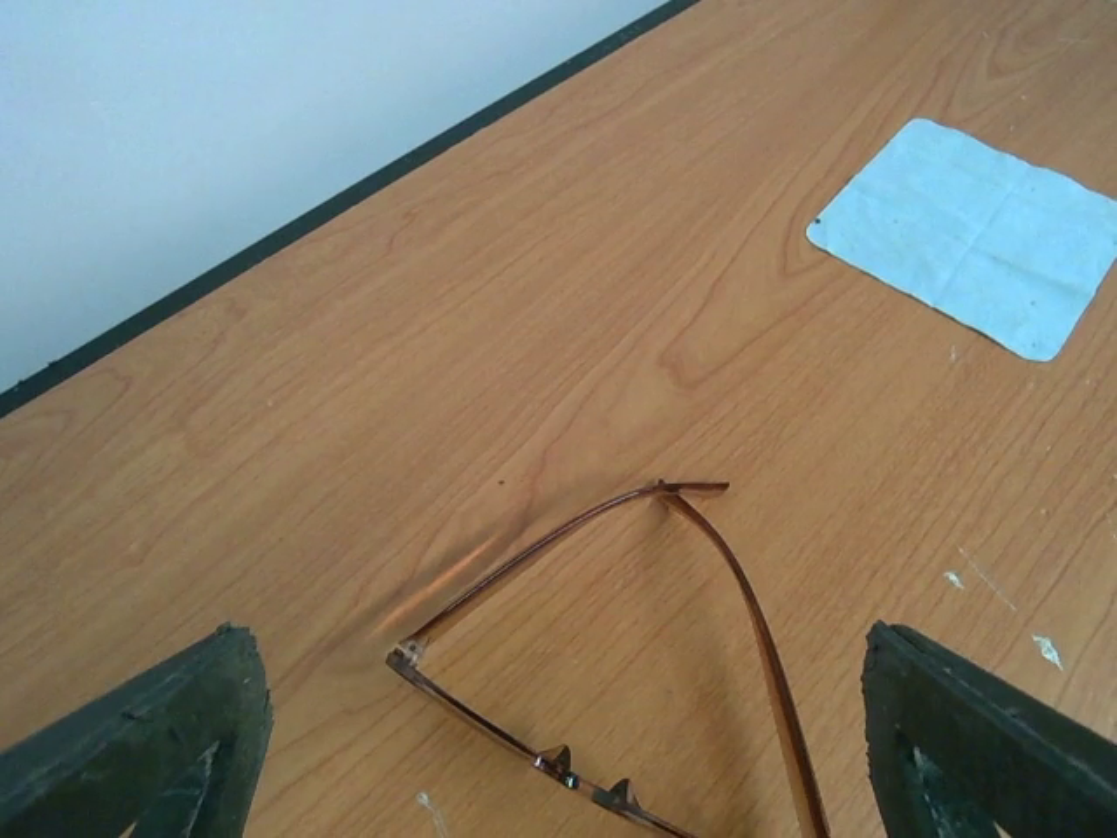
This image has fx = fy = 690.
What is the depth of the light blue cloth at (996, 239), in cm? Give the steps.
Physical size: about 13.4 cm
Edges: (865, 169), (1095, 293)
Size in the image = sqrt((1095 - 865)^2 + (293 - 169)^2) = 261 px
Distance = focal length * physical size / size in the image = 690 * 13.4 / 261 = 35.4 cm
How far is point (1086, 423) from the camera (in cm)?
30.4
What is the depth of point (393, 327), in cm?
33.5
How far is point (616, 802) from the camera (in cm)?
20.2
